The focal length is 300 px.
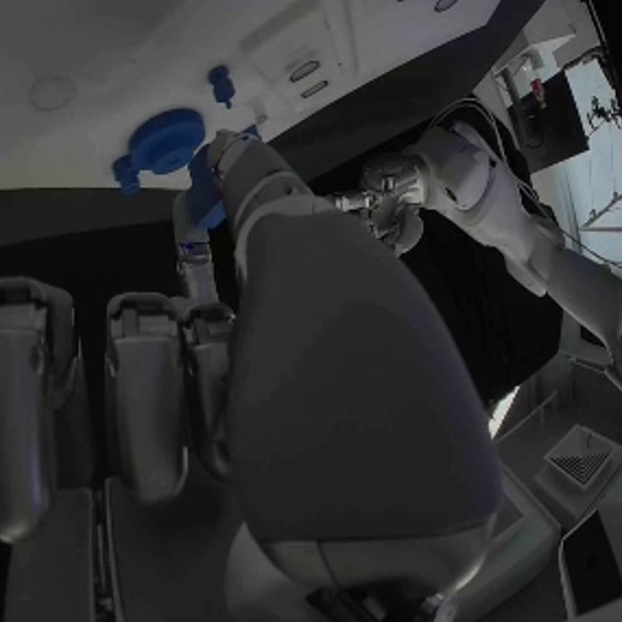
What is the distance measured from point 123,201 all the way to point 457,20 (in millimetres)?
374

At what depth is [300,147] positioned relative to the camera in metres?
0.416

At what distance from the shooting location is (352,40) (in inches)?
7.16

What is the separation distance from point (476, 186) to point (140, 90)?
414 mm

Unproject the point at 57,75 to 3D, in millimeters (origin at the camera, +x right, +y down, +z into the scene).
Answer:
(-115, -87, 83)

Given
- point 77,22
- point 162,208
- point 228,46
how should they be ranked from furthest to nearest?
point 162,208
point 228,46
point 77,22

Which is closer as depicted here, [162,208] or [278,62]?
[278,62]

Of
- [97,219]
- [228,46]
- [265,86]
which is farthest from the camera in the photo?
[97,219]

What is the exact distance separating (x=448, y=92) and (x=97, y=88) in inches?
21.71

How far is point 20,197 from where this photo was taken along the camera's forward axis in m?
0.143

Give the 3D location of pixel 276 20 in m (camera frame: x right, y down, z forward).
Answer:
(-0.015, -0.133, 0.134)

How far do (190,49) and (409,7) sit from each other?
0.505 feet

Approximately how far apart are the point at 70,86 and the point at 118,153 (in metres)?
0.089

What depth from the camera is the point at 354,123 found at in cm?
41.5

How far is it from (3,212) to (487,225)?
0.608 meters

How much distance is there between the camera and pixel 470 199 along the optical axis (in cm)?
37.6

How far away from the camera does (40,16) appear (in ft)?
0.152

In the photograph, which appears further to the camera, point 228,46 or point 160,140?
point 160,140

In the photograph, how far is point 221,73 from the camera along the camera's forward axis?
15.3 centimetres

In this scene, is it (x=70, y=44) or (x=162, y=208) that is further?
(x=162, y=208)

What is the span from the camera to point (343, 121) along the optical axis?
38.2 cm

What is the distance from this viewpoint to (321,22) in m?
0.145

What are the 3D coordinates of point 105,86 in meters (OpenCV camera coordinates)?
(-0.106, -0.095, 0.110)
